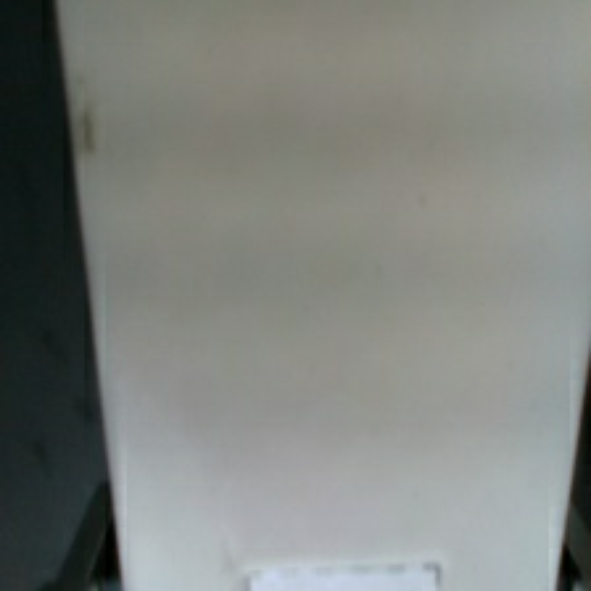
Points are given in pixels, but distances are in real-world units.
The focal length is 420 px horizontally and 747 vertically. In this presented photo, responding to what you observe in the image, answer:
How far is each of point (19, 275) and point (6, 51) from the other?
0.064m

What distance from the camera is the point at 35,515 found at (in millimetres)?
246

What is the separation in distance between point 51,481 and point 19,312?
0.059 metres

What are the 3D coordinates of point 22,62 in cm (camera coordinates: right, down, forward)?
(-13.6, -6.3, 20.4)

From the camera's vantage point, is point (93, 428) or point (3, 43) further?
point (93, 428)

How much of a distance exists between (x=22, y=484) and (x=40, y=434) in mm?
23

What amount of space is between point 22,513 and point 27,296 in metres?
0.077

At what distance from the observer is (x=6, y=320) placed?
225 millimetres

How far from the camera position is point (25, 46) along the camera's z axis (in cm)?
20.3

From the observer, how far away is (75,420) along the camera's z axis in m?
0.237

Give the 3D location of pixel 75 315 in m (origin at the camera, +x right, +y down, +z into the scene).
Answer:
(-0.122, 0.007, 0.227)

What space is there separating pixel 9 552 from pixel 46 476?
0.041 meters

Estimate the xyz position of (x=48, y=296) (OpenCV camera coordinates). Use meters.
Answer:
(-0.135, 0.002, 0.224)

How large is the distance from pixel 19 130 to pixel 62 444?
0.326 ft

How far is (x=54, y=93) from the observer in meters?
0.208

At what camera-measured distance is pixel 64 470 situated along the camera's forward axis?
0.242 m

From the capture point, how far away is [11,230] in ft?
0.713

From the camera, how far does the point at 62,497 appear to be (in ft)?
0.802

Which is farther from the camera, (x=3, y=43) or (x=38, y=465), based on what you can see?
(x=38, y=465)

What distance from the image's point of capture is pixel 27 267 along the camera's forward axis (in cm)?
22.1
